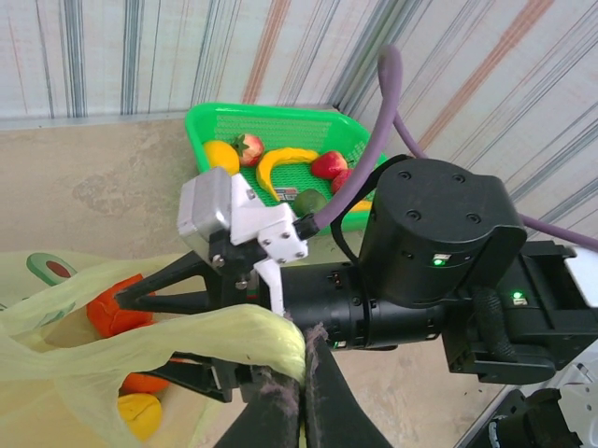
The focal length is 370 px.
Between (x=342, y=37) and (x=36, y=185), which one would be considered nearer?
(x=36, y=185)

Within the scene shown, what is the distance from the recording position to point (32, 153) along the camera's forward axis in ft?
1.746

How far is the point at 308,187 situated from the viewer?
0.713m

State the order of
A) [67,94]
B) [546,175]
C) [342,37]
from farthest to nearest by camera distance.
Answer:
[342,37] > [546,175] > [67,94]

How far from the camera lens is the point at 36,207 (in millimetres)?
482

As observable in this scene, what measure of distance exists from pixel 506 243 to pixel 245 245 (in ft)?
0.396

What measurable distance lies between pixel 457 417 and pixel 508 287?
0.411m

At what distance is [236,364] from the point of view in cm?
18.9

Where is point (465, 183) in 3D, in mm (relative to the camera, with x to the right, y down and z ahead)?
(83, -19, 177)

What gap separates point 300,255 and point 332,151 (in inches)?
23.69

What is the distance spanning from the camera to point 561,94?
0.642m

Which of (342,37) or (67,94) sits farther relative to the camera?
(342,37)

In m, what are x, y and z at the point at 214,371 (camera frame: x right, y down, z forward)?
(-0.045, 0.084, 0.202)

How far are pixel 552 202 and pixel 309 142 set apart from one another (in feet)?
1.580

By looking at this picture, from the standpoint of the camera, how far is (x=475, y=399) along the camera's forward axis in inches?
22.10

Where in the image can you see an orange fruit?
(113,305)

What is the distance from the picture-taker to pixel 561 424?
0.434m

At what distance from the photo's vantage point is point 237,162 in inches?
24.22
